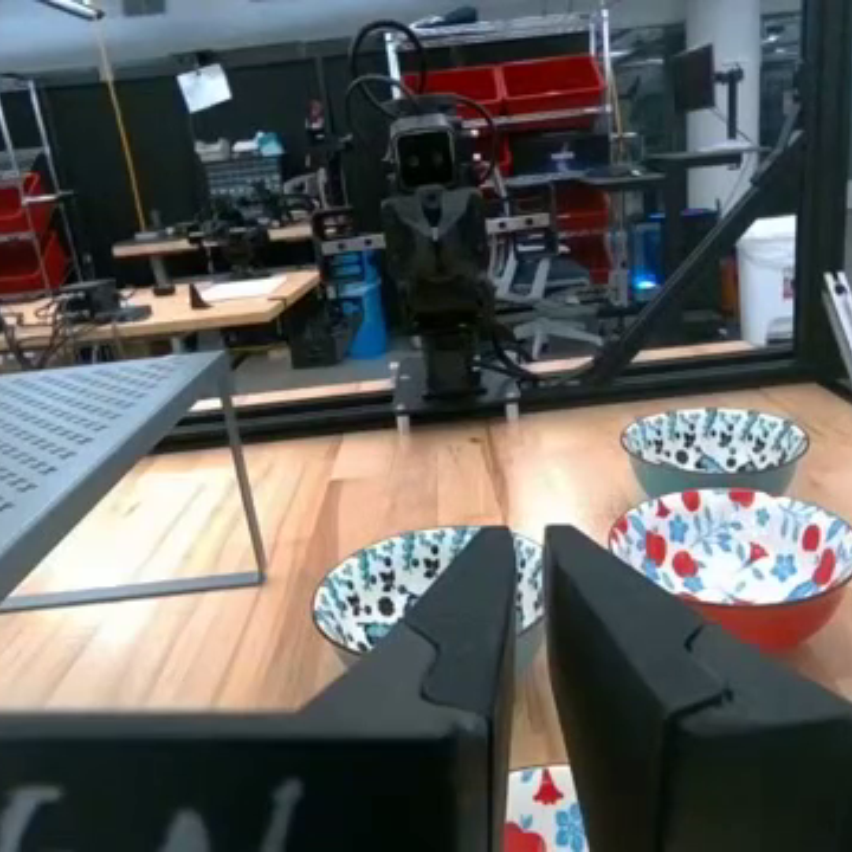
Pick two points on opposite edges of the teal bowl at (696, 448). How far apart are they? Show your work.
Actual size ≈ 11.3 cm
Edges: (628, 453), (808, 449)
Size in pixels = √((808 − 628)² + (453 − 449)²) = 180 px
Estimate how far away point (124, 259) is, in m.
4.806
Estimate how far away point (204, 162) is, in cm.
461.0
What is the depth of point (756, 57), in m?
3.947
